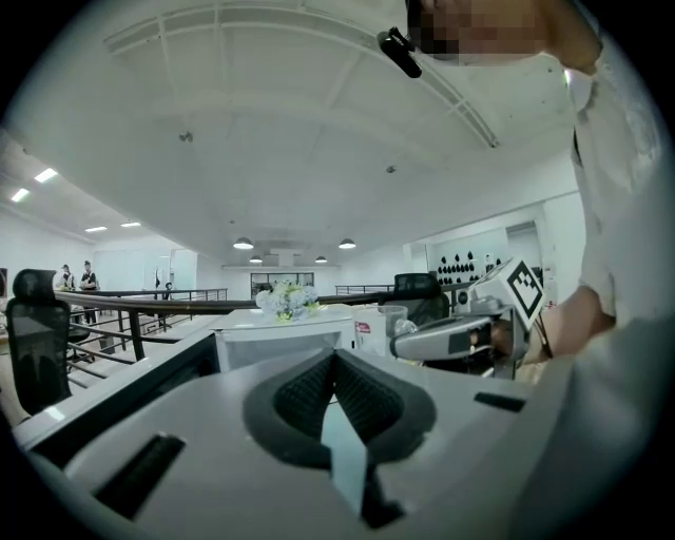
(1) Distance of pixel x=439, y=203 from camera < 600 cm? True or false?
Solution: True
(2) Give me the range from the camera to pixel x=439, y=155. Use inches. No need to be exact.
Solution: 101
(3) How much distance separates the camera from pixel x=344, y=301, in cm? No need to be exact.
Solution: 102
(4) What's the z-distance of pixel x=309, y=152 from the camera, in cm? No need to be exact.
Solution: 266
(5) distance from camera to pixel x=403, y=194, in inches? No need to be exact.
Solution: 156
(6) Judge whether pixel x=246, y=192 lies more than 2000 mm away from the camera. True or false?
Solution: True
